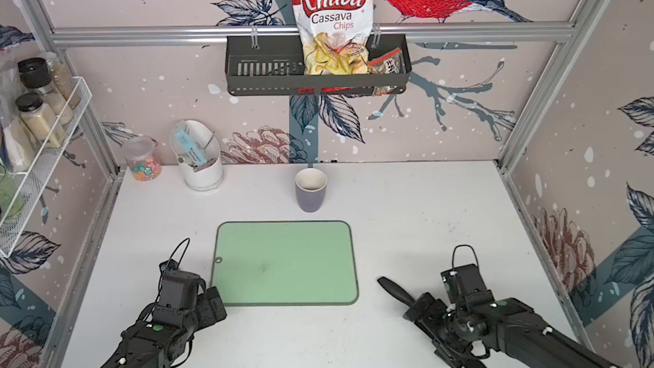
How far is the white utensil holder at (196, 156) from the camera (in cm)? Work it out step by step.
True span ≈ 19.7 cm
Endpoints: (192, 120), (201, 191)
Span in the image = sqrt((201 - 192)^2 + (191 - 120)^2) = 72 px
Focal length ≈ 410 px
Depth = focal length * true span / span in the image = 410 * 19.7 / 72 = 112.2 cm
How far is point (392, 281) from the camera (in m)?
0.96
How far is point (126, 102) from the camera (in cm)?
112.0
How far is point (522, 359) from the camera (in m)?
0.58
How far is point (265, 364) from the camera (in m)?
0.86
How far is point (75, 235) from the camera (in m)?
1.12
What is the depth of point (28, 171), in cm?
71.8
